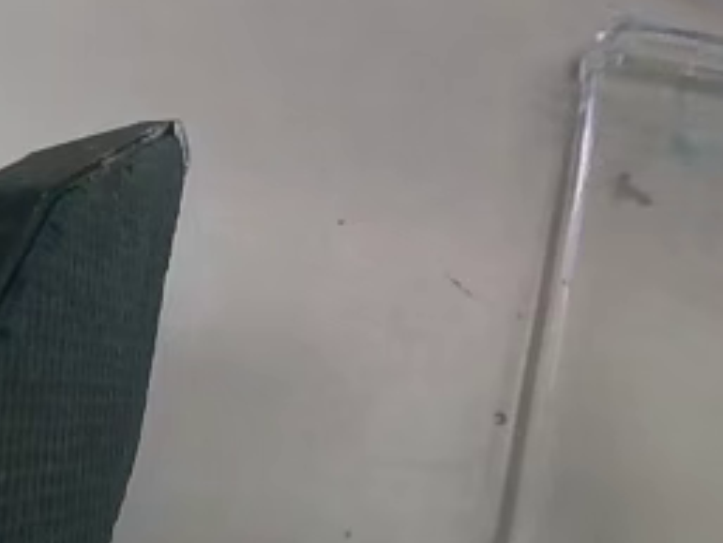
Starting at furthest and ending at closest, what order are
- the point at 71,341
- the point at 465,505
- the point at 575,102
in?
the point at 575,102, the point at 465,505, the point at 71,341

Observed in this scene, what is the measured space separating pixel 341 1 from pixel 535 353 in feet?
0.28

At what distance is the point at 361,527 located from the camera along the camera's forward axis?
180 millimetres

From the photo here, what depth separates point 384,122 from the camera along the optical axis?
0.22 meters

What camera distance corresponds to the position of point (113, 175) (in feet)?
0.29

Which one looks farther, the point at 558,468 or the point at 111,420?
the point at 558,468

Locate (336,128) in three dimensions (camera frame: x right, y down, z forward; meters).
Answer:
(-0.005, -0.028, 0.215)

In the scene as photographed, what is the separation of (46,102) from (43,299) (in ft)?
0.50

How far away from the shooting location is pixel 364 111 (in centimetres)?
21.7

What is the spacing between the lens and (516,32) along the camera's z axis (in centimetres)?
22.5

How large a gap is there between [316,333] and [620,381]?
5.3 cm

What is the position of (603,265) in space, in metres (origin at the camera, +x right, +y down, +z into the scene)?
(0.044, -0.001, 0.201)

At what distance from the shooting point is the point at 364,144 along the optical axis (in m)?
0.21

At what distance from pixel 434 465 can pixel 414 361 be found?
1.8cm

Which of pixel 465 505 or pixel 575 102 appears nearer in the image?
pixel 465 505

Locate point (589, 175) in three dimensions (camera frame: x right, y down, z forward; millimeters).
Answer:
(44, -18, 210)

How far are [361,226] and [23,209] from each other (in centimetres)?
13.0

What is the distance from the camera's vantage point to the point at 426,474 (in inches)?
7.24

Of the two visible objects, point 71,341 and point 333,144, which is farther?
point 333,144

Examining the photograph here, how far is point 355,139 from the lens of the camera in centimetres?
21.4

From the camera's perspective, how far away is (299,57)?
22.3 centimetres

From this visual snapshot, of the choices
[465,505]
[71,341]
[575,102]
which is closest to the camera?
[71,341]
